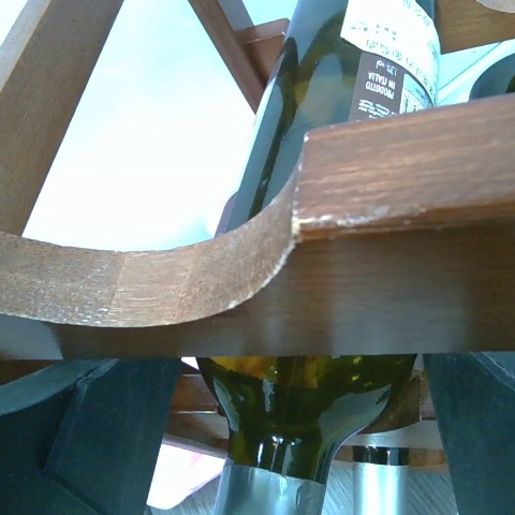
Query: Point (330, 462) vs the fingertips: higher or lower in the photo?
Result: lower
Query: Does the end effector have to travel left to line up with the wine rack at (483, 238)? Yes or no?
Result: no
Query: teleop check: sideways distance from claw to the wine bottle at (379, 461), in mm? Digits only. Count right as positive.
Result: 38
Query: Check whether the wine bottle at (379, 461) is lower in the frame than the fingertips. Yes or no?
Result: yes
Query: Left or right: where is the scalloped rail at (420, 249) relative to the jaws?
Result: right
